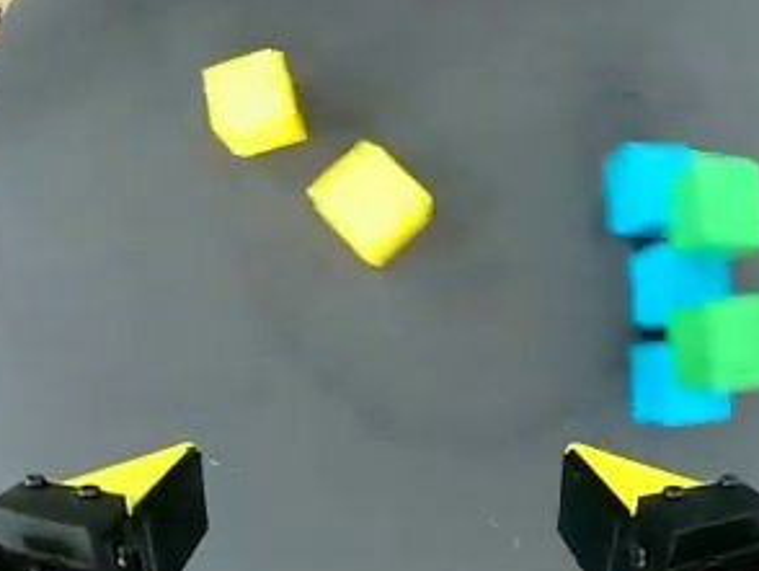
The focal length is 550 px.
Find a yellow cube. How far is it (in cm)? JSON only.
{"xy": [365, 195], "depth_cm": 19.2}
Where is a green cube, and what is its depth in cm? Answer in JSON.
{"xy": [726, 342], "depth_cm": 15.3}
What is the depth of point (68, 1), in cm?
24.8
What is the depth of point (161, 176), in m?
0.227
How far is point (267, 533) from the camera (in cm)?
20.0
